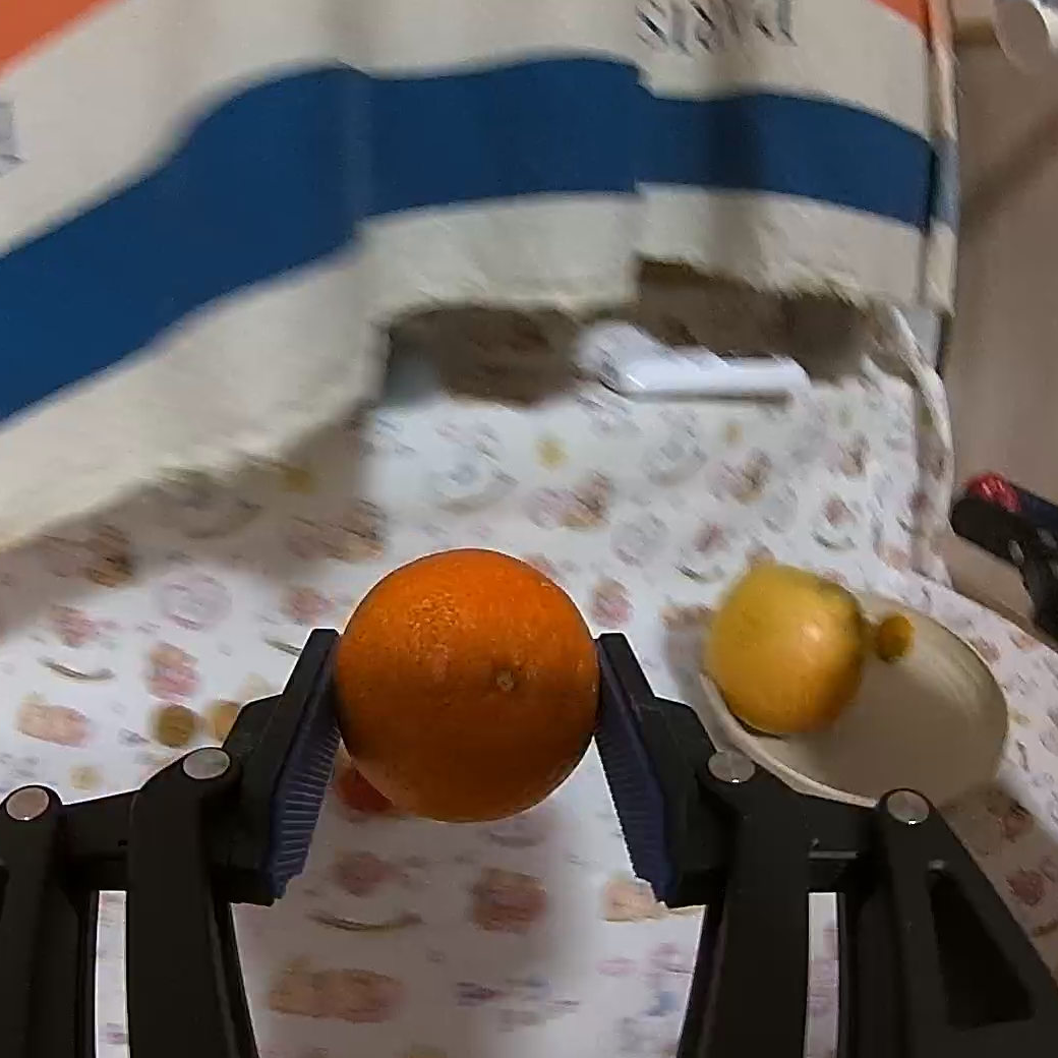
Would you mind estimating how wide the orange at pixel (x=467, y=674) is? Tell me briefly.

roughly 44 millimetres

Any idea how far the orange at pixel (x=467, y=674) is from the yellow fruit at pixel (x=783, y=651)? Tell me briefly.

The distance is about 218 millimetres.

Which lies at a shorter distance from the camera: the orange at pixel (x=467, y=674) or the yellow fruit at pixel (x=783, y=651)? Tell me briefly.

The orange is nearer.

How far into the scene is the plate at pixel (x=925, y=720), counting from the camera? Tell me briefly.

Its depth is about 266 millimetres.

